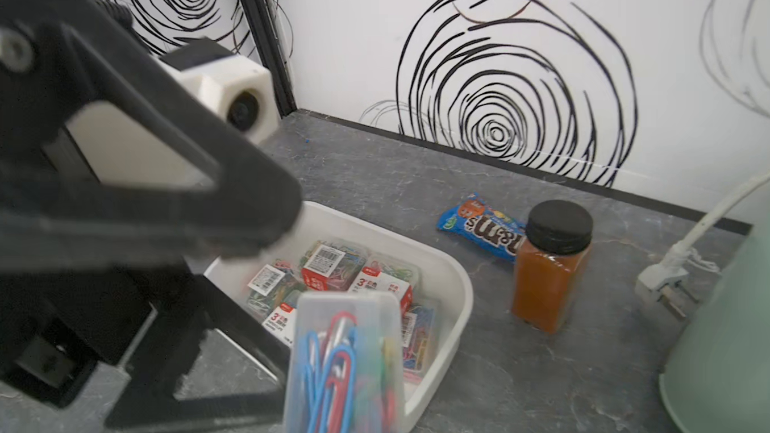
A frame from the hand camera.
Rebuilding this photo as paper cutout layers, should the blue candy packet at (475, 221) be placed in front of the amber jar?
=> No
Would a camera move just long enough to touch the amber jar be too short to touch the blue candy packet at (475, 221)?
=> Yes
